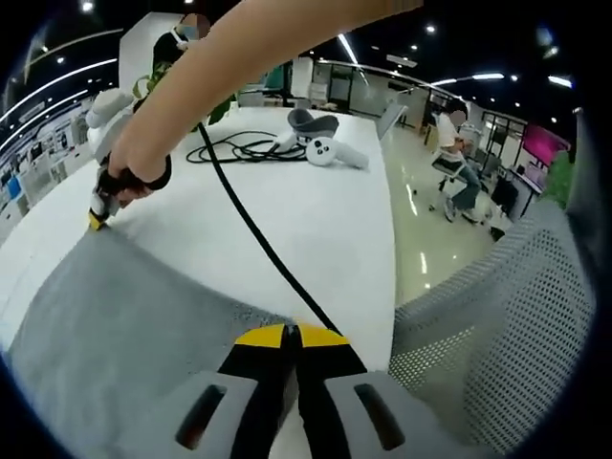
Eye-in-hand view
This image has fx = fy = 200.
<question>Could you work out the distance between the spot at pixel (332, 241) and the spot at pixel (374, 86) (cm)? Just the number.</question>
<answer>653.1</answer>
<question>Could you work out the distance between the spot at pixel (377, 143) and the spot at pixel (213, 257) (cm)? Just the number.</question>
<answer>68.4</answer>
<question>Could you work out the distance between the spot at pixel (338, 318) and the spot at pixel (301, 149) (cm)? Just the number.</question>
<answer>40.0</answer>
